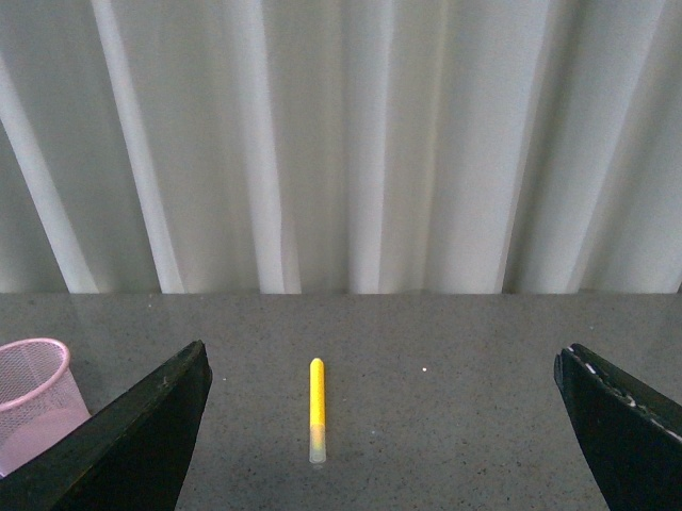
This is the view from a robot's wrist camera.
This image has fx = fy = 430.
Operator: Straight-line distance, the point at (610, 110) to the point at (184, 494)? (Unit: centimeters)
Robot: 62.0
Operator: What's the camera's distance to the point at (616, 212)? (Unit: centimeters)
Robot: 62.2
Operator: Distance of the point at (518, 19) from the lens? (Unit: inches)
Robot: 18.1
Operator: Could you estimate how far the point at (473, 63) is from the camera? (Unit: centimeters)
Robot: 50.9
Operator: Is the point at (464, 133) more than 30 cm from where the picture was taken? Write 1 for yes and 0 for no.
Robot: 1
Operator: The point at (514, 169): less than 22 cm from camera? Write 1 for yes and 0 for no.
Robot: 0
